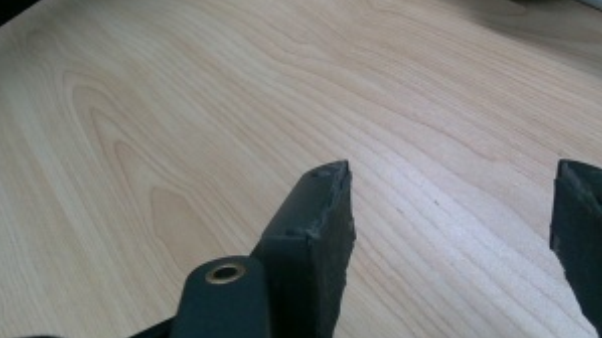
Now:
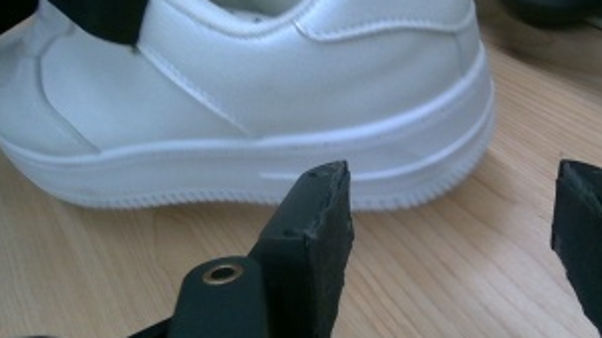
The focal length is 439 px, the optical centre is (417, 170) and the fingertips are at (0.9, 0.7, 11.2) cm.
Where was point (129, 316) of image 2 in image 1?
[132, 287]
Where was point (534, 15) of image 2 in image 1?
out of view
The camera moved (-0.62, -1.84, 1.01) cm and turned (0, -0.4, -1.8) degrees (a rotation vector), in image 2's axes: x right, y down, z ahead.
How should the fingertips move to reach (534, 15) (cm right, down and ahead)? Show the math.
In image 1: out of view, so can't triangulate
Estimated depth ≈ 22.9 cm
Right of the camera = (x - centre x) × depth / focal length = (534 - 417) × 22.9 / 439 = 6.1 cm
Down from the camera = (y - centre y) × depth / focal length = (15 - 170) × 22.9 / 439 = -8.1 cm
From the fingertips = (right, down, depth) - fingertips = (6.1, -8.1, 22.9) - (0.9, 0.7, 11.2) = (5.2, -8.8, 11.7) cm
Is that point where the fingertips would close? no
